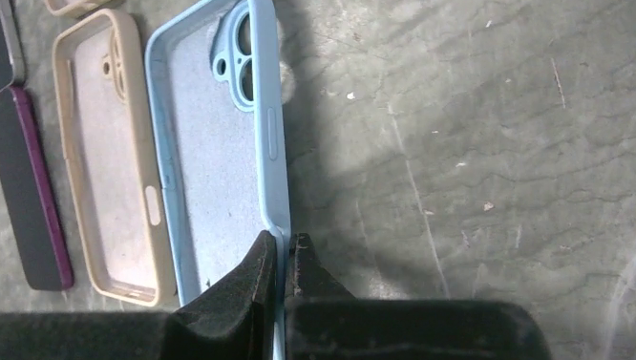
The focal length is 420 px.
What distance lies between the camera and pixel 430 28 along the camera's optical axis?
0.125 metres

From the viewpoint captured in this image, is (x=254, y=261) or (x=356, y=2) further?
(x=356, y=2)

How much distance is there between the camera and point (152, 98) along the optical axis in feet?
0.612

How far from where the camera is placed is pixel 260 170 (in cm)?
13.6

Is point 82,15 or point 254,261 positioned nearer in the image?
point 254,261

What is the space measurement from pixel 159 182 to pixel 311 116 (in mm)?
95

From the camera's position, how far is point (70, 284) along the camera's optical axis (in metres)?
0.282

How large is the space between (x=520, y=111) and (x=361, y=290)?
0.080 metres

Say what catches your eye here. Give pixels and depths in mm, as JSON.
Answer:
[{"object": "empty light blue case", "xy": [217, 133], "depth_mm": 172}]

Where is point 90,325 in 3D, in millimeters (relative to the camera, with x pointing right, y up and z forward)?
(-18, -12, 32)

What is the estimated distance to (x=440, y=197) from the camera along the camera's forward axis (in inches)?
5.12

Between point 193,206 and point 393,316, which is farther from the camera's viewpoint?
point 193,206

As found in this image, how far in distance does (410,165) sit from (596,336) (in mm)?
69

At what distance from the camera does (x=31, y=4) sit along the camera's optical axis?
0.861ft

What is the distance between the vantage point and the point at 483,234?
0.124 m

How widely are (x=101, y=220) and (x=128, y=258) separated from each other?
3.2cm

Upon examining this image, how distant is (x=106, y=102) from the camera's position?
22.1 centimetres

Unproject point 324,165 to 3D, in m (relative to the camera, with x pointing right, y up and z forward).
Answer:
(0.002, 0.005, 0.152)
